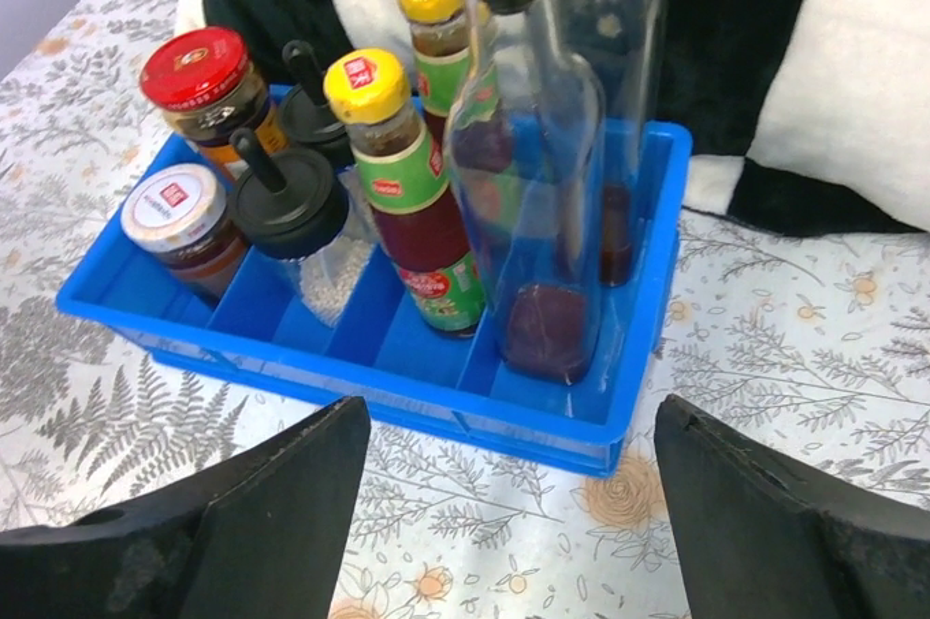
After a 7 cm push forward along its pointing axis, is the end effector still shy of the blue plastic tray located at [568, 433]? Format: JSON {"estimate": false}
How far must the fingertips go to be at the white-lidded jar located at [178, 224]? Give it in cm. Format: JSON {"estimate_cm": 29}
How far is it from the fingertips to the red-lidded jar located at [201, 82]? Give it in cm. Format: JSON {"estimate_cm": 30}
